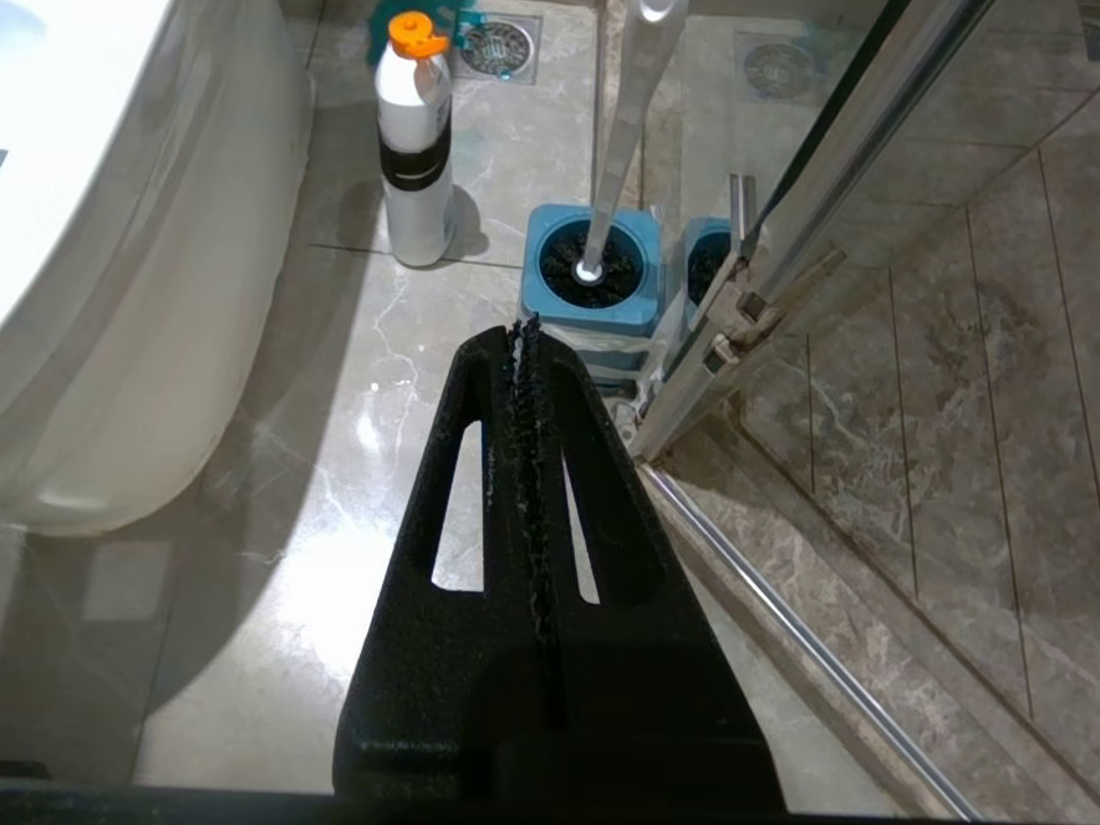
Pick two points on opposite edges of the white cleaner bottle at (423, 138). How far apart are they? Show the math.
Physical span ≈ 5.9 cm
Edges: (379, 139), (449, 138)
Apparent span = sqrt((449 - 379)^2 + (139 - 138)^2) = 70 px
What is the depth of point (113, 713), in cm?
65.1
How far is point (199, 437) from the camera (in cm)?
68.2
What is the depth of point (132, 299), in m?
0.480
